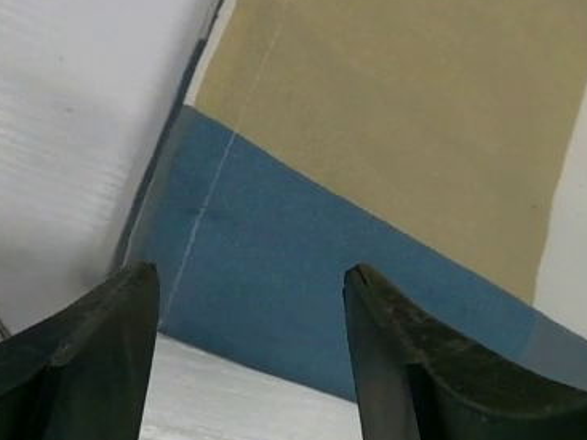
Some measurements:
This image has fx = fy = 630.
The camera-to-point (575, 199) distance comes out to 30.1 cm.
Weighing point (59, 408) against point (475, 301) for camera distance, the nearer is point (59, 408).
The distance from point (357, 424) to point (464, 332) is 6.2 cm.
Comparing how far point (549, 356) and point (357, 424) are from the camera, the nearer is point (357, 424).
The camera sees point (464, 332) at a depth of 26.1 cm.
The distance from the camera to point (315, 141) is 22.1 cm.
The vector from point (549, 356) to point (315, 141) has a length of 15.8 cm.
